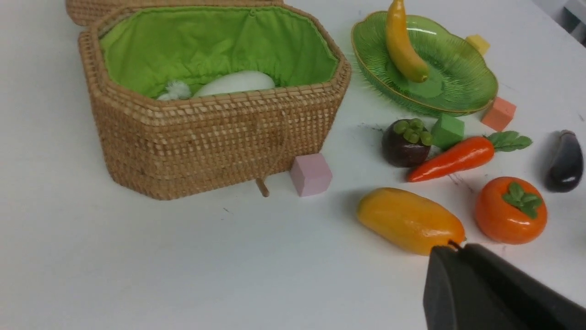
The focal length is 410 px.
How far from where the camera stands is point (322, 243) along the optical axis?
453 millimetres

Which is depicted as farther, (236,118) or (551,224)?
(551,224)

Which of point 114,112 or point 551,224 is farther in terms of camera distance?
point 551,224

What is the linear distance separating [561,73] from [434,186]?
1.618 ft

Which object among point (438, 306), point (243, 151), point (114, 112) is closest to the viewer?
point (438, 306)

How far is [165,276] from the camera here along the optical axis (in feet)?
1.284

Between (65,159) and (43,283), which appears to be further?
(65,159)

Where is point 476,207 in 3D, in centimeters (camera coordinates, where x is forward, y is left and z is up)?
(50.6, -22.1, -4.6)

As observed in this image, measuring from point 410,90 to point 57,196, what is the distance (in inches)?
20.04

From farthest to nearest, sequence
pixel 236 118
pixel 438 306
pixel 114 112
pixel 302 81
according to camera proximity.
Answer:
pixel 302 81 → pixel 236 118 → pixel 114 112 → pixel 438 306

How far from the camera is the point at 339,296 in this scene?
0.419 meters

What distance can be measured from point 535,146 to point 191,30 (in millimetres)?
540

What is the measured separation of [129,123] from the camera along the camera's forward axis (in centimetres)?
35.8

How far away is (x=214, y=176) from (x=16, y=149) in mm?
208

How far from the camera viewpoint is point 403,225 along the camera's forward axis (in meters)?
0.436

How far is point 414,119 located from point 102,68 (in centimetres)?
36.1

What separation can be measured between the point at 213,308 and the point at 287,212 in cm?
13.3

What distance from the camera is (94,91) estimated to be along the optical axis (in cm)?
35.4

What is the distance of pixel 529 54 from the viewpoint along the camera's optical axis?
83.9cm

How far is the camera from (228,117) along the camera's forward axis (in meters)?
0.383

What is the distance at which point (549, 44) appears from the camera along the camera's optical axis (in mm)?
891

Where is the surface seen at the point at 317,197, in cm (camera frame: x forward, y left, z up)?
(48.9, -2.6, -3.3)

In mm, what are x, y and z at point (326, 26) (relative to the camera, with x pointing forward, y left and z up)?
(725, -55, 251)
